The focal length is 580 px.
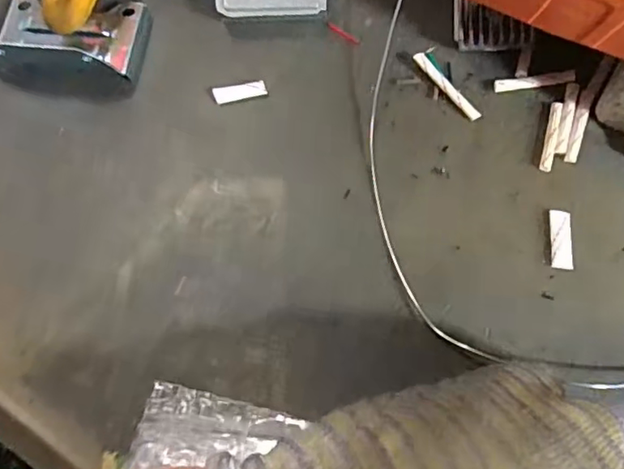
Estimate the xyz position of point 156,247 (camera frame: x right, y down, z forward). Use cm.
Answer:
(-5.9, 0.5, 22.6)

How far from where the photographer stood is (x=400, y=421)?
0.16m

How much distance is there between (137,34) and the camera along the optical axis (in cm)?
24.9

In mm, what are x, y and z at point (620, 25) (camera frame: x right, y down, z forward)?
(100, -68, 178)

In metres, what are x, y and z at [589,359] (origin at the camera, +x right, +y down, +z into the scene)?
(0.097, 0.044, 0.200)

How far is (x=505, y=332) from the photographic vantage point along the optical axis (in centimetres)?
20.5

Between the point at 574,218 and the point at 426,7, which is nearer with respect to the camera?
the point at 574,218

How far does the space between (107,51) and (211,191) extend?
0.07 meters

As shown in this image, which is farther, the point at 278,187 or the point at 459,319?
the point at 278,187

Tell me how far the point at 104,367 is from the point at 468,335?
0.425 ft

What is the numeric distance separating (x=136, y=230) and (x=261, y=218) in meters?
0.05

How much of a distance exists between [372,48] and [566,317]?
5.28 inches

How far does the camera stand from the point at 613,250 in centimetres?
21.0

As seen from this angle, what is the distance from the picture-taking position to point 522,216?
217 mm

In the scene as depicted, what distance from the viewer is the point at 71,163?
9.40 inches

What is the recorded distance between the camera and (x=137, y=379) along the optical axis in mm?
213

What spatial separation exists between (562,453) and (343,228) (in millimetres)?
109

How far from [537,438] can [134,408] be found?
5.27 inches

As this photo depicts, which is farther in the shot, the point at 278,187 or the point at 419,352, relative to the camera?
the point at 278,187

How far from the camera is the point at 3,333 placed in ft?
0.71

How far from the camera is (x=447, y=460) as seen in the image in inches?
5.64
